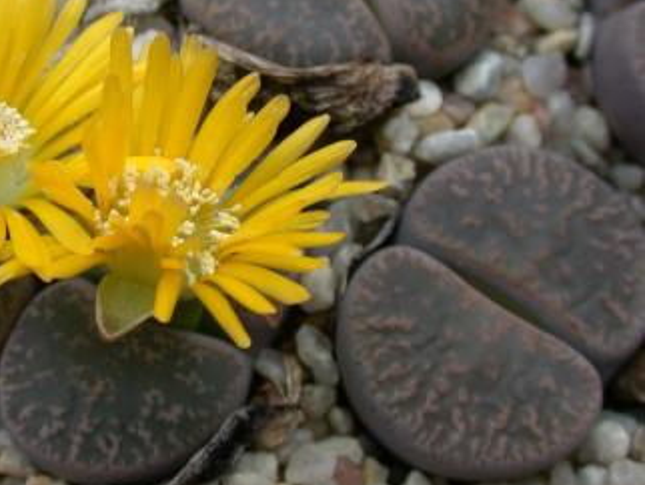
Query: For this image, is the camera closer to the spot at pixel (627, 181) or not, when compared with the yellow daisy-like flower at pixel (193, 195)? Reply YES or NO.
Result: NO
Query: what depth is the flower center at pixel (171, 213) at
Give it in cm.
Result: roughly 16.9 centimeters
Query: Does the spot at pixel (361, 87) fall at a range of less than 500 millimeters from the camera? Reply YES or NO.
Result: YES
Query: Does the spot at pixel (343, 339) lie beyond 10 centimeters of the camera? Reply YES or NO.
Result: YES
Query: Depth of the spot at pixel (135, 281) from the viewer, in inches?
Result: roughly 6.9 inches
